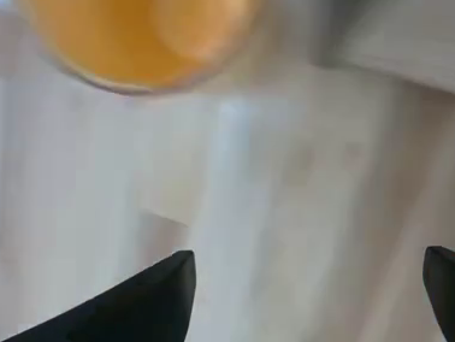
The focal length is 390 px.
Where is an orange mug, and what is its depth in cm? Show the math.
Location: (135, 25)
Edges: (39, 36), (244, 36)
Span in pixels = 244 − 39 = 205 px
True span ≈ 6.7 cm
Distance from the camera = focal length × true span / span in pixels = 390 × 6.7 / 205 = 12.7 cm
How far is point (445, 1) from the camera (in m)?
0.163
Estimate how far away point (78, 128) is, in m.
0.235
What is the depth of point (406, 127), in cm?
22.3
